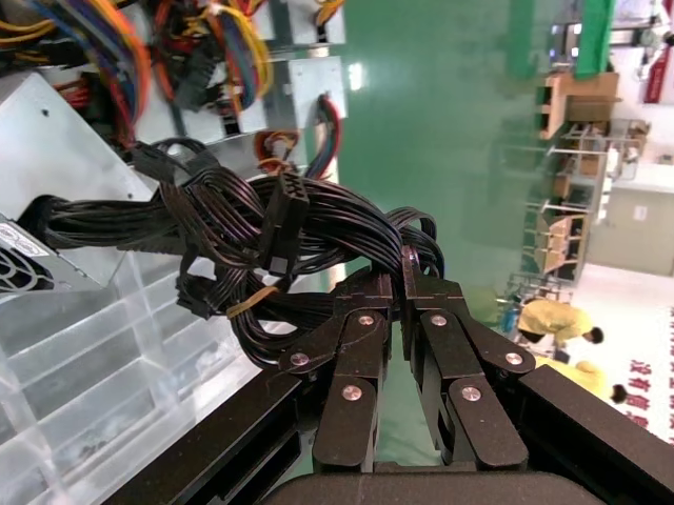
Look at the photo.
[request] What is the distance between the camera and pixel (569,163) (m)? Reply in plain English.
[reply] The range from the camera to pixel (569,163) is 6.831 metres.
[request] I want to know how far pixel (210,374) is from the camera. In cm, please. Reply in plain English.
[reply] Along the camera's viewing axis, pixel (210,374) is 58.7 centimetres out.
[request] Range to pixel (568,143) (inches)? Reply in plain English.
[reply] Pixel (568,143) sits 264.8 inches from the camera.
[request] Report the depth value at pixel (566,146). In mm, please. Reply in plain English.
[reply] The camera sees pixel (566,146) at a depth of 6718 millimetres.
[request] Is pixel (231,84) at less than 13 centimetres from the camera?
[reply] Nope
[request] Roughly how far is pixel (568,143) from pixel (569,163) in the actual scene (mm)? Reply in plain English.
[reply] The real-world distance between pixel (568,143) and pixel (569,163) is approximately 308 millimetres.
